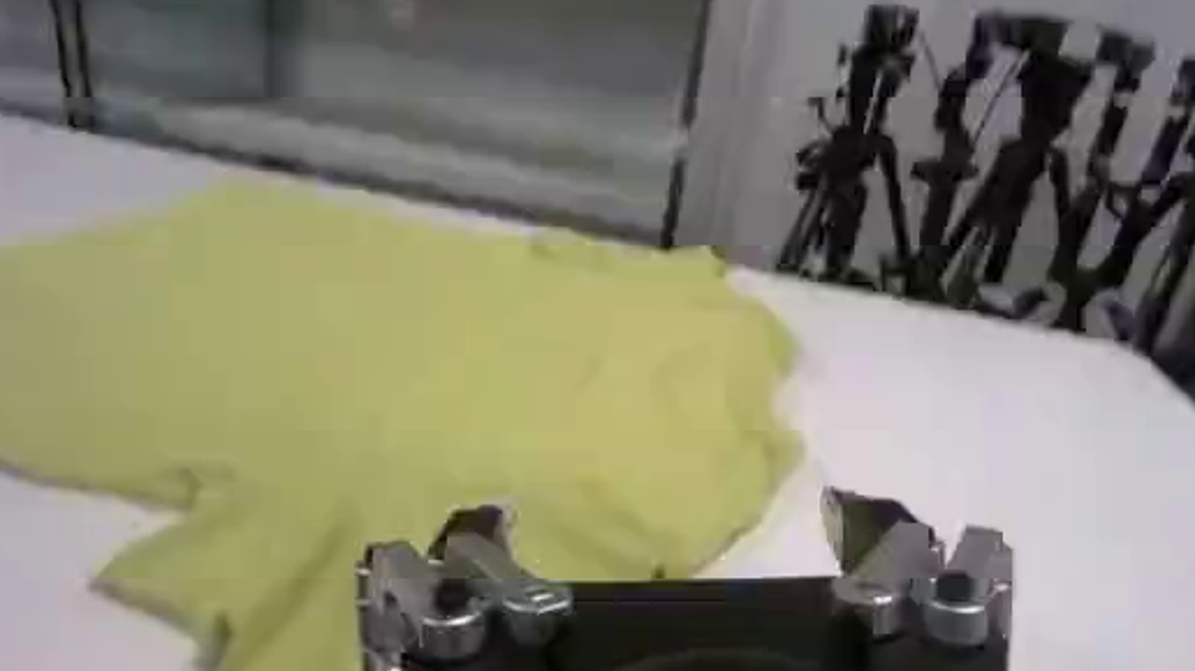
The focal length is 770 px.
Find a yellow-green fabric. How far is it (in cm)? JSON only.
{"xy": [283, 362], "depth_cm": 35.3}
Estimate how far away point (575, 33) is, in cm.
128.2
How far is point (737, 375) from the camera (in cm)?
39.8
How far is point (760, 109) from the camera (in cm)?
156.2
